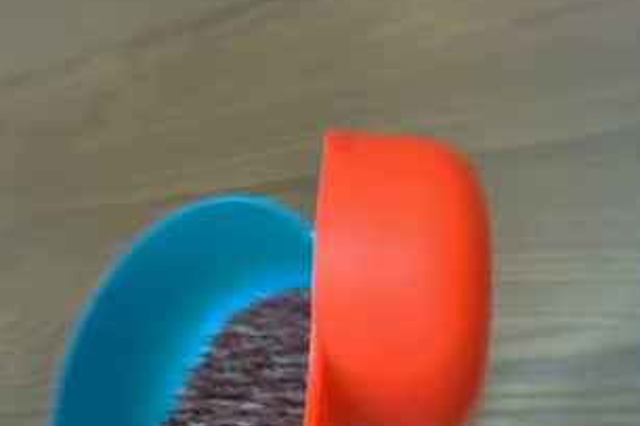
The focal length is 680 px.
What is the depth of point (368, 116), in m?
0.418
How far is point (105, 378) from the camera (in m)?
0.337
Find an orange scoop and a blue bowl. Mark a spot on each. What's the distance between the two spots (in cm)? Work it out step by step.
Orange scoop: at (401, 288), depth ≈ 10.6 cm
Blue bowl: at (229, 250), depth ≈ 34.2 cm
Difference in the image plane ≈ 6.4 cm
Depth difference = 34.2 - 10.6 = 23.6 cm
Total distance = √(difference in the image plane² + depth difference²) = √(6.4² + 23.6²) = 24.5 cm
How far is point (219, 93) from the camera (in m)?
0.508
